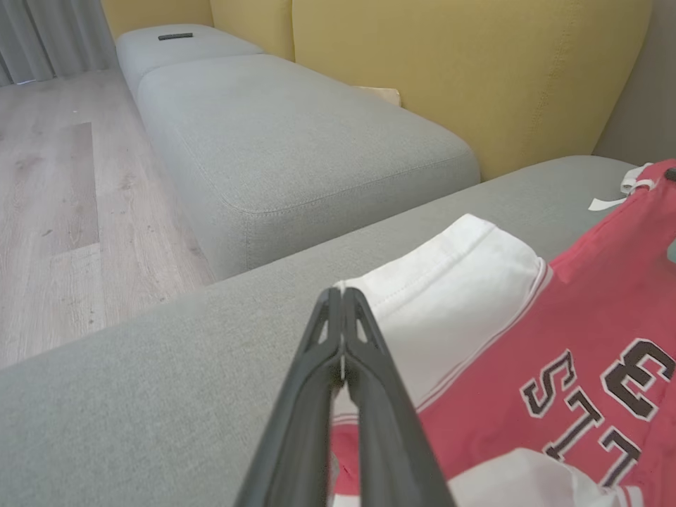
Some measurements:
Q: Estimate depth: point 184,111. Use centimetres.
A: 85.0cm
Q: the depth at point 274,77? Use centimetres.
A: 101.4cm
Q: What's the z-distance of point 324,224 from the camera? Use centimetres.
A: 57.2cm
